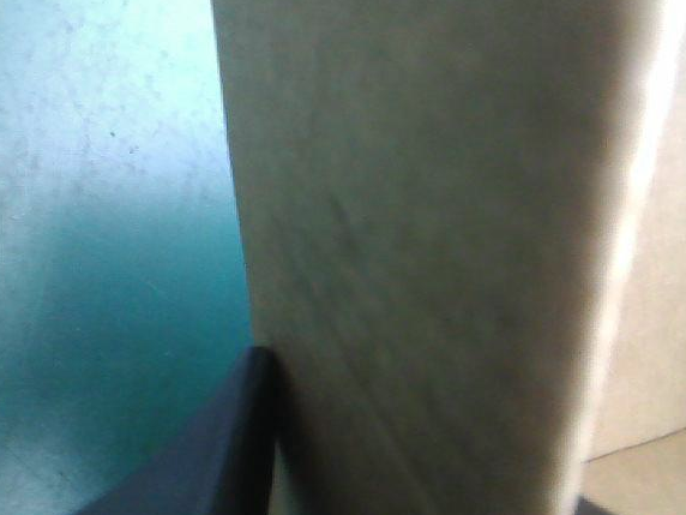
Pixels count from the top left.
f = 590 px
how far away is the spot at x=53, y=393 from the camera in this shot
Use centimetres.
23.5 centimetres
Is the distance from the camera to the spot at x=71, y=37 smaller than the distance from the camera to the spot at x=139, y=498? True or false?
false
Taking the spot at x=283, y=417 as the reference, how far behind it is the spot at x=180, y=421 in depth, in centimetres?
15.5 centimetres
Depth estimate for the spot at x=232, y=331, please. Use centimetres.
27.8 centimetres
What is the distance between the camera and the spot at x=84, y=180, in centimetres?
24.7 centimetres
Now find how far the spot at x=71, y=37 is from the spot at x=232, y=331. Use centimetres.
14.6 centimetres
